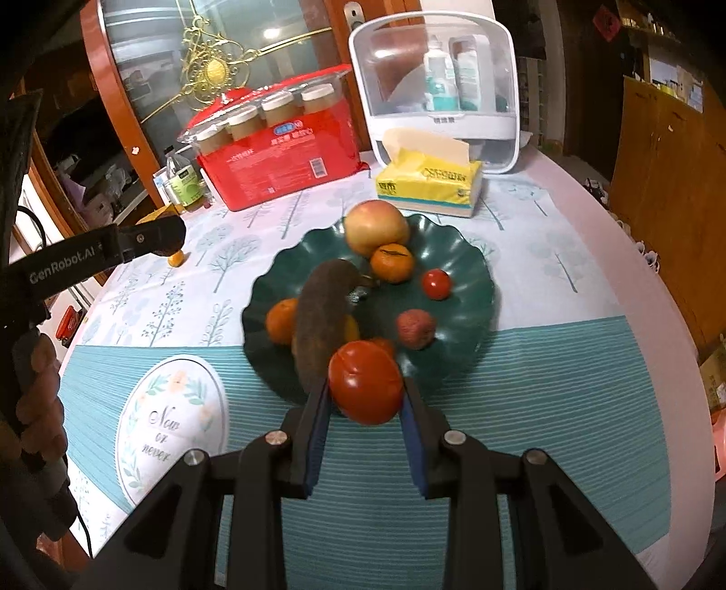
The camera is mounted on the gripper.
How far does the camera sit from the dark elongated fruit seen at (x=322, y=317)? 0.170 metres
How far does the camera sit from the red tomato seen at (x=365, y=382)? 0.105 metres
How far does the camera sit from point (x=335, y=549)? 0.141 metres
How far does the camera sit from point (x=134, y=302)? 0.406 metres
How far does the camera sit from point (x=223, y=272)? 0.374 metres
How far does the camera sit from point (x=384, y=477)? 0.172 metres
